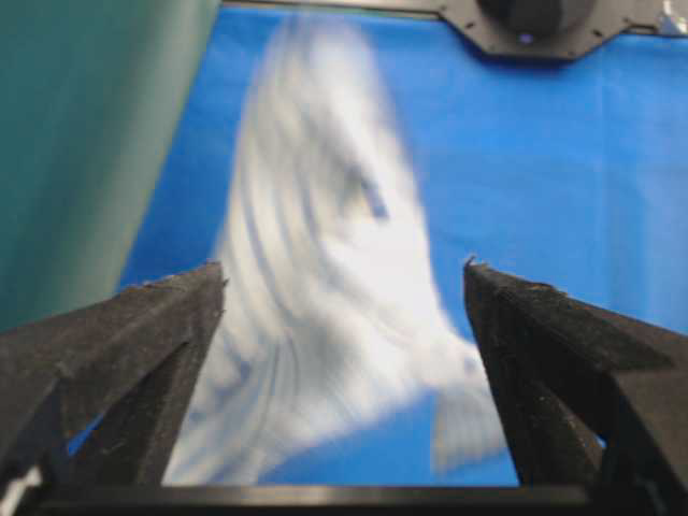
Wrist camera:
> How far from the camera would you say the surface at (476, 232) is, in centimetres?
62.3
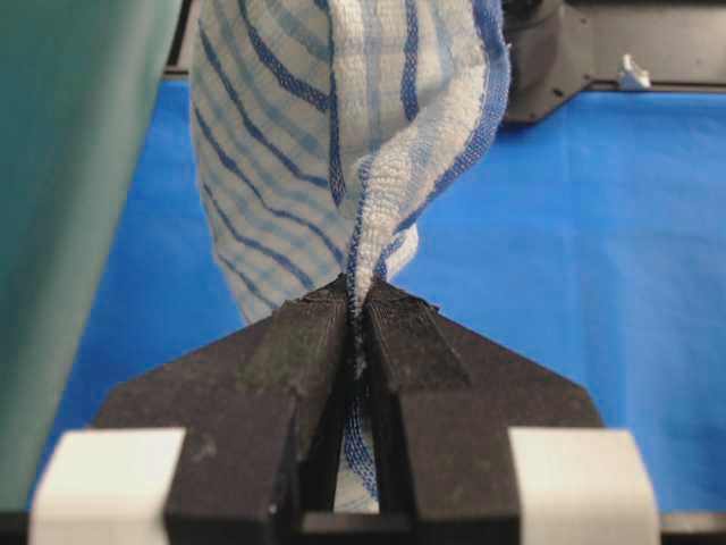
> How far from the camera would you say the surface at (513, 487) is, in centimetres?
7.8
